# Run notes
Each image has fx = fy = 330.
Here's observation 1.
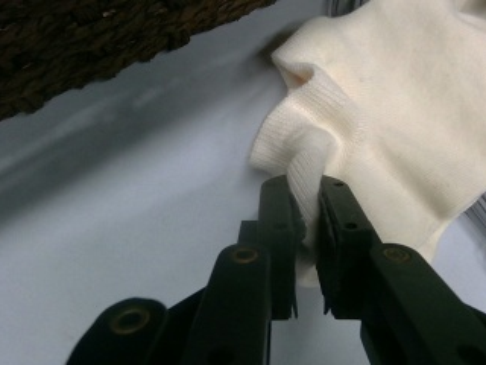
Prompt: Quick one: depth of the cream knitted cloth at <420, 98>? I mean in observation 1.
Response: roughly 4.0 inches

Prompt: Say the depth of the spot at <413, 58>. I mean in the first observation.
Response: roughly 4.1 inches

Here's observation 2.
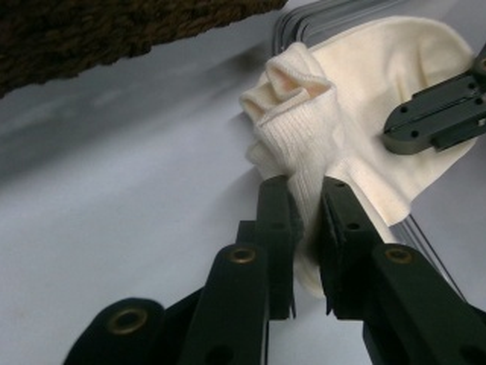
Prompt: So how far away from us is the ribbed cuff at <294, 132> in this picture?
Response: roughly 3.7 inches

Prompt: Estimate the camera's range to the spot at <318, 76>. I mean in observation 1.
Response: roughly 3.8 inches

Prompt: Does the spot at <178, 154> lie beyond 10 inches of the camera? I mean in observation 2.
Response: no

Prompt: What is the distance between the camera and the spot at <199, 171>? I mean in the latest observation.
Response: roughly 5.3 inches

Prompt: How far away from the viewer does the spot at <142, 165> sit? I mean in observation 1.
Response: roughly 4.5 inches

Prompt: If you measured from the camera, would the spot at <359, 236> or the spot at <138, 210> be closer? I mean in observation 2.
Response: the spot at <359, 236>

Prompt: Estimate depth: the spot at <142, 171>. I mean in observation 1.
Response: roughly 4.4 inches

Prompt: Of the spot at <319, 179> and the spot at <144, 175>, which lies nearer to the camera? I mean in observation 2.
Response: the spot at <319, 179>

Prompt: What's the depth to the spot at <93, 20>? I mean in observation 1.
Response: roughly 3.8 inches

